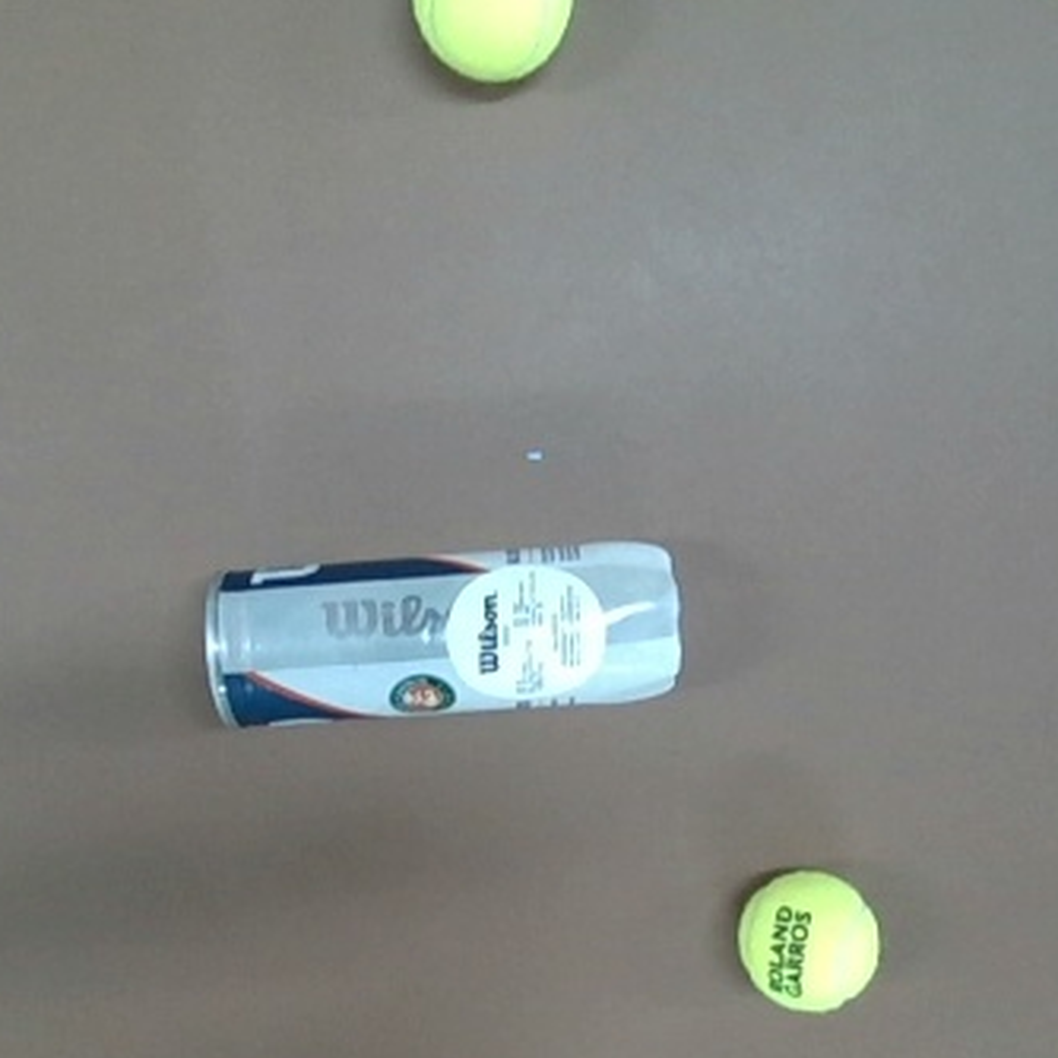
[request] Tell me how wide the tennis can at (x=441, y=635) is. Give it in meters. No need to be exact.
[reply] Roughly 0.07 m.
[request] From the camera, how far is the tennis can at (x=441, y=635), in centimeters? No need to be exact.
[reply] Roughly 55 cm.
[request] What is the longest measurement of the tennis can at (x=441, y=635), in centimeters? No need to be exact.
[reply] Roughly 21 cm.
